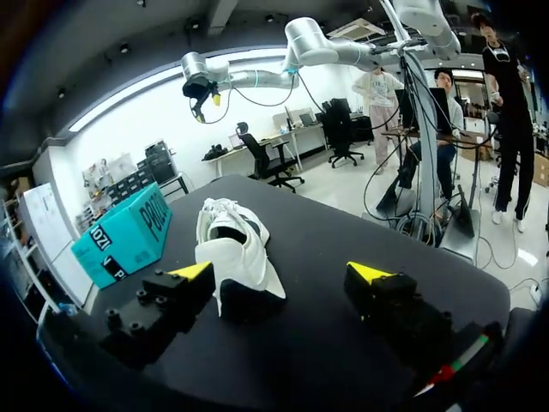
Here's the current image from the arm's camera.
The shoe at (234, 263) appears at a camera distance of 0.169 meters.
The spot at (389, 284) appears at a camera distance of 0.063 meters.
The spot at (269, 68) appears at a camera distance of 2.939 meters.
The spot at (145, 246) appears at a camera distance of 0.351 meters.
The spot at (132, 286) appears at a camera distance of 0.294 meters.
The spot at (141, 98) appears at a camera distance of 2.044 meters.
